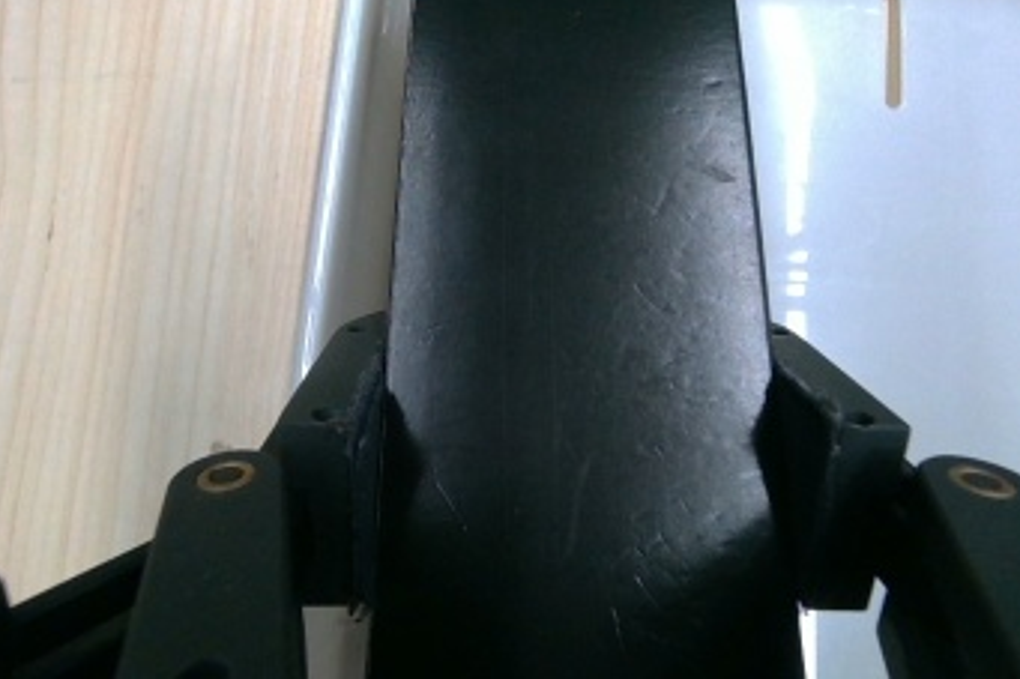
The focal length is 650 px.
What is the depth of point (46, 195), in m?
0.185
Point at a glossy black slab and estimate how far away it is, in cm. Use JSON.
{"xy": [578, 563], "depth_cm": 7.7}
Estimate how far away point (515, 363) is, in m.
0.085
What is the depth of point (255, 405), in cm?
17.4
